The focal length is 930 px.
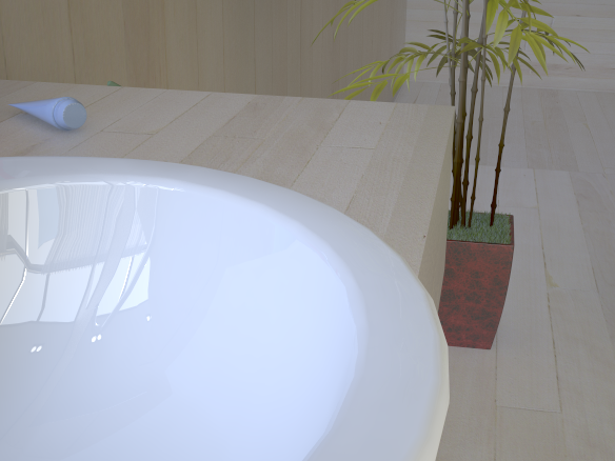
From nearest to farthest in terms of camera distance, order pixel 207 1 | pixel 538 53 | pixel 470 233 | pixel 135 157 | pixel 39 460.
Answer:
pixel 39 460 < pixel 135 157 < pixel 538 53 < pixel 207 1 < pixel 470 233

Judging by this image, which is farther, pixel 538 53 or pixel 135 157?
pixel 538 53

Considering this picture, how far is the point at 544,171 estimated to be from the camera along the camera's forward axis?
339cm

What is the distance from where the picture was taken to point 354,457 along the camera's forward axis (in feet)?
1.10

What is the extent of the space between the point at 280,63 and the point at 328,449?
7.44 feet

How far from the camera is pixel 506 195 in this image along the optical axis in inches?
123

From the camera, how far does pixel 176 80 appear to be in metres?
1.71

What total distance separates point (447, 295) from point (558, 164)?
257 centimetres

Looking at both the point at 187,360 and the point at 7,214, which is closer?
the point at 187,360

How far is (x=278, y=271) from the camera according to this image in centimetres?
57

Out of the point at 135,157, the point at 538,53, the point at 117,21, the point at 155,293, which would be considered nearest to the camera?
the point at 155,293

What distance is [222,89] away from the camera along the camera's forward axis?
2014mm

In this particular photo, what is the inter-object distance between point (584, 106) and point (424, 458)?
218 inches

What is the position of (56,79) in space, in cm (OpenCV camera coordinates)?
(-33, -20, 125)

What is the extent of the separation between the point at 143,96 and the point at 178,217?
13.1 inches

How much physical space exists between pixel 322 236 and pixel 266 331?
0.22 feet

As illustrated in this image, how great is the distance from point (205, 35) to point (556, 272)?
3.92 feet

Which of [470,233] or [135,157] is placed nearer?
[135,157]

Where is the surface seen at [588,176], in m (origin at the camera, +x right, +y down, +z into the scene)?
(1.02, -0.20, 3.33)

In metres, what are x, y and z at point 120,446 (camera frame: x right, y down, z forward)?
(-0.11, 0.13, 0.58)

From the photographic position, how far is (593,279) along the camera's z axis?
8.06 ft

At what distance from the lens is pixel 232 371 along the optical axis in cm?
57

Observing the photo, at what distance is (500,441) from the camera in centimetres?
174
